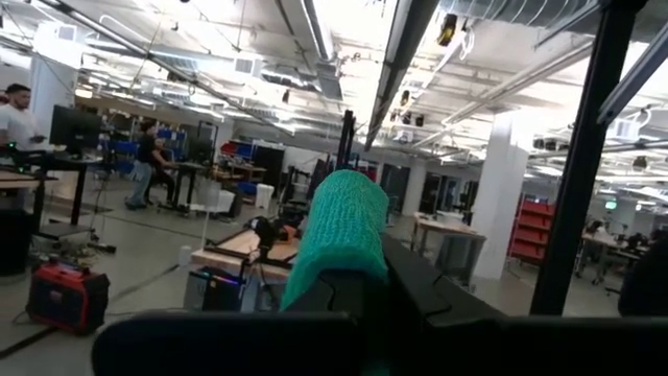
pixel (98, 123)-to-pixel (448, 188) depth gap ... 1.5 metres
pixel (448, 188) distance from pixel (220, 249) ... 3.9 metres
depth at pixel (104, 296) ... 2.4 metres
nearer item, pixel (268, 170) vs pixel (220, 249) ... Pixel (220, 249)
greater camera distance (pixel (239, 282), pixel (426, 134)) ... Pixel (426, 134)
pixel (426, 134) ↔ pixel (98, 123) distance ... 4.4 metres
line length pixel (268, 170) to pixel (104, 296) ... 3.3 metres
